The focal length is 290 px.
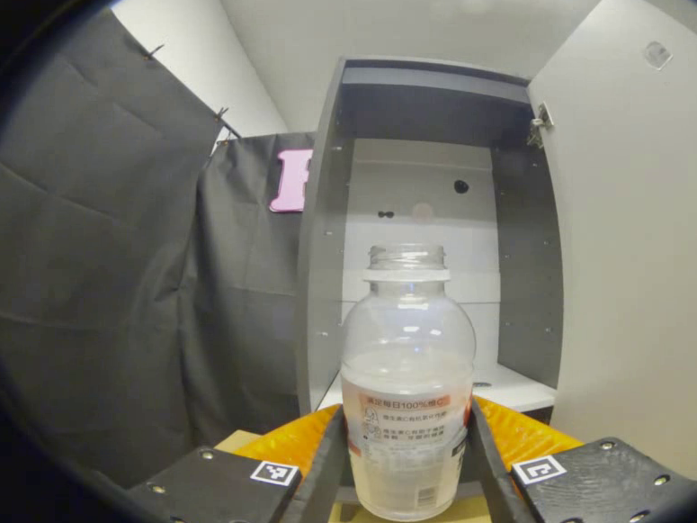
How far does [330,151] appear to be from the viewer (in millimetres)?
409

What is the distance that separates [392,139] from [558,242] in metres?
0.52

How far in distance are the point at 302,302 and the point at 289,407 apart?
744 millimetres

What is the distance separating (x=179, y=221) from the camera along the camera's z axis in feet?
3.31

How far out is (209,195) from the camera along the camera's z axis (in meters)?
1.10

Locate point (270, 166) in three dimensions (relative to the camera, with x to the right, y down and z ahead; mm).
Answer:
(-368, -474, 1206)

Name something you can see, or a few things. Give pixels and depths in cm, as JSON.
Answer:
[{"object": "cabinet", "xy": [436, 103], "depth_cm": 47.9}]

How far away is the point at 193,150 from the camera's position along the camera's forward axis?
1075mm

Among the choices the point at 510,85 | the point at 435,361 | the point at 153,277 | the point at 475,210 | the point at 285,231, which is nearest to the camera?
the point at 435,361

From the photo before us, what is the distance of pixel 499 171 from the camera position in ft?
1.99

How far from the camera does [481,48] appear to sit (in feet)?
4.94

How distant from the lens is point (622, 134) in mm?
183

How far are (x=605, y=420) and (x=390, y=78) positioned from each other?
0.70 meters

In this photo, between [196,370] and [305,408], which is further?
[196,370]

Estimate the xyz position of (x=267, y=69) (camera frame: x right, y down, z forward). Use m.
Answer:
(-0.879, -2.019, 2.085)

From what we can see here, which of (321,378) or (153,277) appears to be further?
(153,277)

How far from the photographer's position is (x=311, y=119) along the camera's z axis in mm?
2895
